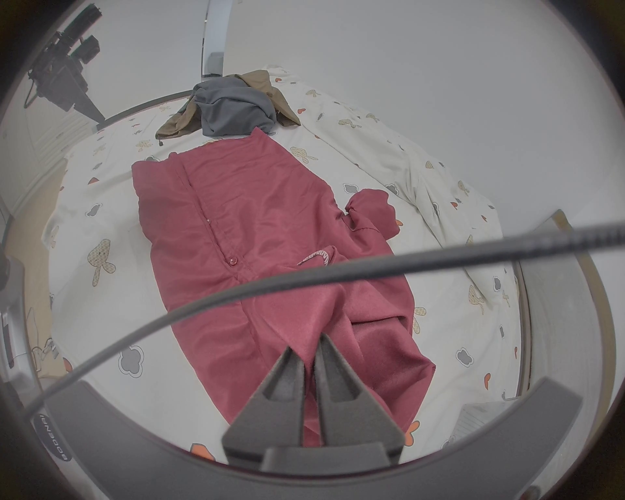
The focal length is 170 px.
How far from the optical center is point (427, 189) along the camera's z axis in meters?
0.405

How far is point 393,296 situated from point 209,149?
1.692 ft

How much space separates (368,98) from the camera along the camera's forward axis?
711 millimetres

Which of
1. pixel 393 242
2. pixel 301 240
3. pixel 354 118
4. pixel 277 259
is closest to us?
pixel 277 259

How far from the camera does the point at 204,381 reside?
13.6 centimetres

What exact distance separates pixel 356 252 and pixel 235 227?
0.188 m

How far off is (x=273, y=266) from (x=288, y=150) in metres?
0.374

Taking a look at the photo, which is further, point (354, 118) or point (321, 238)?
point (354, 118)

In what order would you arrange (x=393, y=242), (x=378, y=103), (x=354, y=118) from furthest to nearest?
(x=378, y=103) > (x=354, y=118) > (x=393, y=242)

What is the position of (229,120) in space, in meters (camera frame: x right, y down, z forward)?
(-0.233, -0.364, 0.372)

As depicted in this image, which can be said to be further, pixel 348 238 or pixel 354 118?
pixel 354 118

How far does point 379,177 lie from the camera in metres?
0.468

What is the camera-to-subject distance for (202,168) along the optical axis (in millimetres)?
310

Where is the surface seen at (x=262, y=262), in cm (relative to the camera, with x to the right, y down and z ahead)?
(-6.8, 1.7, 22.5)

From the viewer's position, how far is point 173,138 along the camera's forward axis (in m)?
0.363

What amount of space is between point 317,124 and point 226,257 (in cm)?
63.4

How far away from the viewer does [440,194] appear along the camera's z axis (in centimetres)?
41.2

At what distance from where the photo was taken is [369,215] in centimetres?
25.7

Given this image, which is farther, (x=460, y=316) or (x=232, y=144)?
(x=232, y=144)

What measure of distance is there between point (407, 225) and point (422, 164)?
368mm

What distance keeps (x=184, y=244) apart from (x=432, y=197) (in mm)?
569

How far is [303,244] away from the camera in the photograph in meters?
0.265

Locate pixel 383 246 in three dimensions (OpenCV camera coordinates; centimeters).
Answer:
(10.3, -0.6, 23.0)
